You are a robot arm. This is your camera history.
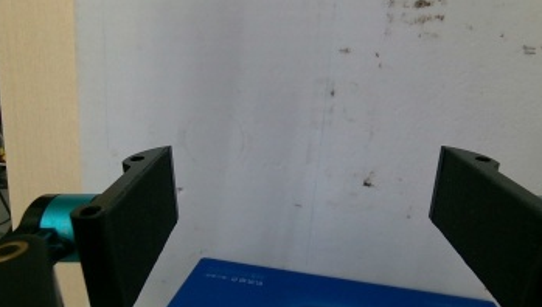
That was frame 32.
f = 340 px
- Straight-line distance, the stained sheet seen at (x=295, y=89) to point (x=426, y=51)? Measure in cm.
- 9.7 centimetres
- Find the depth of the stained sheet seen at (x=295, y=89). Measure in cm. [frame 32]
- 25.7 centimetres
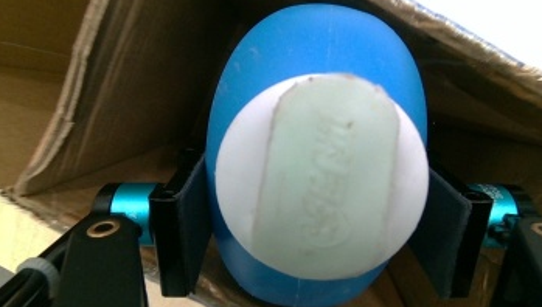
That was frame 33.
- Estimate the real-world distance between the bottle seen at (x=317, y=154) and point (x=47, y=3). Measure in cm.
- 21.5 centimetres
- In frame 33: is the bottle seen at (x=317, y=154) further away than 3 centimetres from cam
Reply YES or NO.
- YES
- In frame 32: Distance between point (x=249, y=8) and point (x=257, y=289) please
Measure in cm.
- 21.2 centimetres
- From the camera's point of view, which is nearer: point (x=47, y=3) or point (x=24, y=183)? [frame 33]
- point (x=24, y=183)
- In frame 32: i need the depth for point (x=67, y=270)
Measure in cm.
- 33.1 centimetres
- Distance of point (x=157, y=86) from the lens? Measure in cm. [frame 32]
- 27.1 centimetres
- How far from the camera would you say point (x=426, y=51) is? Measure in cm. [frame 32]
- 24.0 centimetres
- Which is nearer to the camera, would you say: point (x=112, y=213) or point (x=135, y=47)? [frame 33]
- point (x=112, y=213)
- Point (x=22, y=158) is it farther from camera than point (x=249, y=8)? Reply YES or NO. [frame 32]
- YES
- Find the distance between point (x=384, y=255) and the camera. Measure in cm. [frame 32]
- 27.4 centimetres
